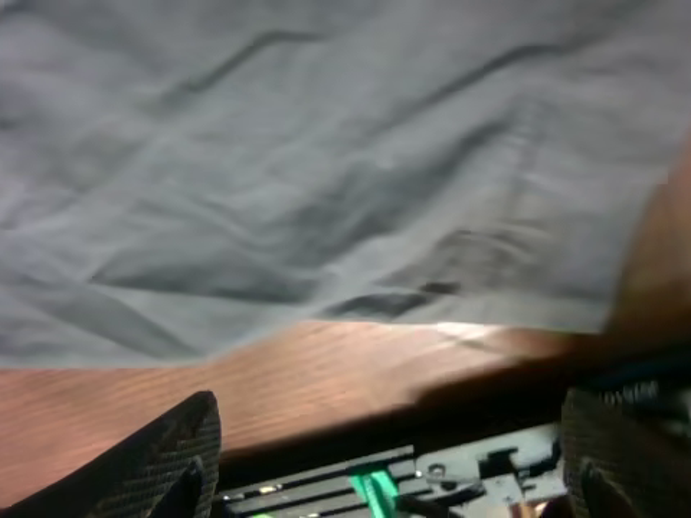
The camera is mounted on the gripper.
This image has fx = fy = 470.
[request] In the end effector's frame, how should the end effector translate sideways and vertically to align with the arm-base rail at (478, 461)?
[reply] 4.6 cm to the right, 12.0 cm down
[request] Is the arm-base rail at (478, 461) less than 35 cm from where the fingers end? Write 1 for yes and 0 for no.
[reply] 1
